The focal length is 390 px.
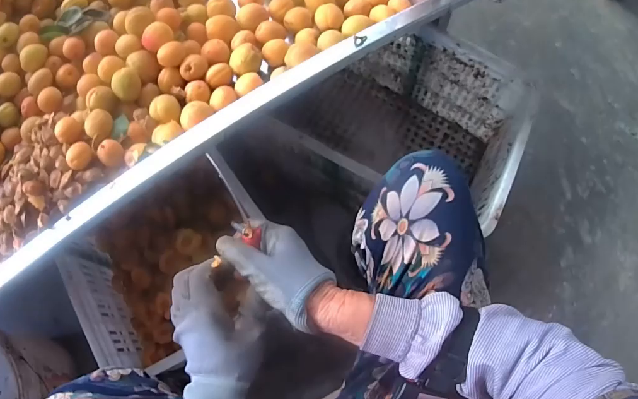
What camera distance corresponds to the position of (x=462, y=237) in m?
0.380

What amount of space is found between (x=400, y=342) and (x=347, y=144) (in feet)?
2.113

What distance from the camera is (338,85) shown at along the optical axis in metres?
0.927

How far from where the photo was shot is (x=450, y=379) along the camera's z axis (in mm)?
288

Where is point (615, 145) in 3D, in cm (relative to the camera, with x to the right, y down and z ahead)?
(91.4, -16.5, 91.3)

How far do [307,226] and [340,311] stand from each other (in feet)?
1.678

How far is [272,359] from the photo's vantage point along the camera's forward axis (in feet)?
2.562

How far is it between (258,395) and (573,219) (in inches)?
34.28

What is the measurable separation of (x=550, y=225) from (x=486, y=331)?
734mm

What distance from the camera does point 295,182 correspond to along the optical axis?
0.807m

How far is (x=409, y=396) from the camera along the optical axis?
1.002ft

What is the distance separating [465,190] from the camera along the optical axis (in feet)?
1.264

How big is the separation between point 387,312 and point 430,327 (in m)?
0.039

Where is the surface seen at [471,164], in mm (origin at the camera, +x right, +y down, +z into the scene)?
(367, -82, 873)

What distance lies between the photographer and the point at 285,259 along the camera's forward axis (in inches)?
13.22

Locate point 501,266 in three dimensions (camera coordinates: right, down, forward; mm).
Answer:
(441, 155, 845)

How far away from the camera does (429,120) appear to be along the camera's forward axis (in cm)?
91.5
